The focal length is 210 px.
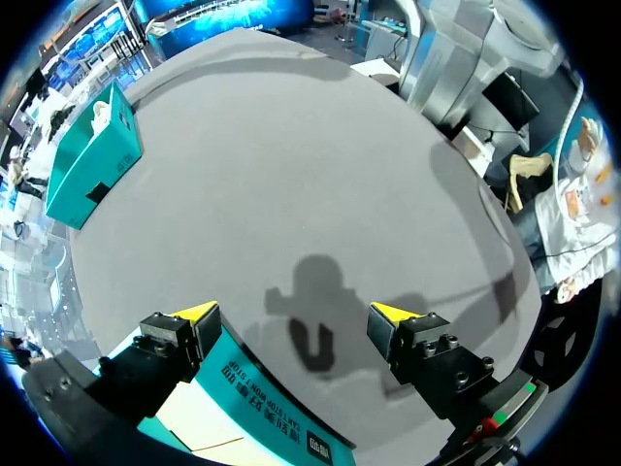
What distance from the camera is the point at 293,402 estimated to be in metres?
0.238

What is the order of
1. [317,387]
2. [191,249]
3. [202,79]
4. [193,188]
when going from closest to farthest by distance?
[317,387]
[191,249]
[193,188]
[202,79]

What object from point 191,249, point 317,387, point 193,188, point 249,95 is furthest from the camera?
point 249,95

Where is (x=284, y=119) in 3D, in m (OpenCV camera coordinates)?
(-0.040, -0.231, 0.375)

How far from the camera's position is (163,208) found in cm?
32.2

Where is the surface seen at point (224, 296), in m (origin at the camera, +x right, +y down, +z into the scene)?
(-0.120, 0.097, 0.284)

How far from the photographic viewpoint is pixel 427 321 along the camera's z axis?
0.228 feet

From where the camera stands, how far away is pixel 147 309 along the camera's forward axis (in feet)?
0.885

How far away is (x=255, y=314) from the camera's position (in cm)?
27.8

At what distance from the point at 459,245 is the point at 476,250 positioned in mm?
56

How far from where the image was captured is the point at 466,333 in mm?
262

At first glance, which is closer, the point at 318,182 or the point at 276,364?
the point at 276,364

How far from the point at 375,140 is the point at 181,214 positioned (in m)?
0.394

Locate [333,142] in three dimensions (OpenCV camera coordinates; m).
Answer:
(0.055, -0.171, 0.360)

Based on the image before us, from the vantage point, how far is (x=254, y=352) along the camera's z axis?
0.857 ft

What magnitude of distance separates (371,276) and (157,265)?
0.360 meters

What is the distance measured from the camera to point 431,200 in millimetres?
331

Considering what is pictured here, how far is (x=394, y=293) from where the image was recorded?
287 mm

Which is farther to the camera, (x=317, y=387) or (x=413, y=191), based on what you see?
(x=413, y=191)

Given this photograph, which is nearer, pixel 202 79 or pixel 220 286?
pixel 220 286

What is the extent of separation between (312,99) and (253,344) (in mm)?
492

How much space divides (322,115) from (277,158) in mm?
147

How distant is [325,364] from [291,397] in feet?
0.261
